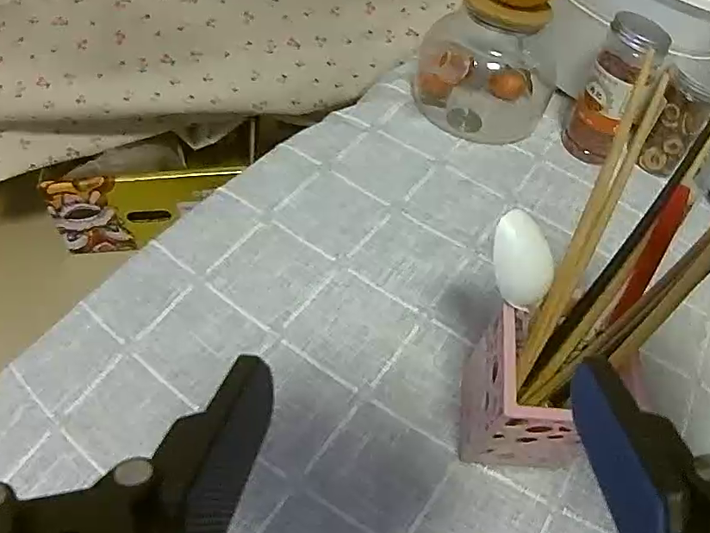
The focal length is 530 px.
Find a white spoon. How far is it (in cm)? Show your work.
Location: (522, 247)
Edge pixels: (523, 210), (523, 310)
Apparent size = 310 - 210 = 100 px
Actual size: about 4.9 cm
Distance = focal length * actual size / apparent size = 530 * 4.9 / 100 = 26.0 cm
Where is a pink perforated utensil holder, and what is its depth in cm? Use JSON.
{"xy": [518, 421], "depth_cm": 24.6}
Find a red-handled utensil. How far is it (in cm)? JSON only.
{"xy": [656, 247], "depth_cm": 25.1}
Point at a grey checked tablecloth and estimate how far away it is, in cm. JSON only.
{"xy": [315, 307], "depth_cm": 34.8}
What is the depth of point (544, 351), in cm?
27.9
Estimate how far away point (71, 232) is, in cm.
56.7
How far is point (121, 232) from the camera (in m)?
0.59
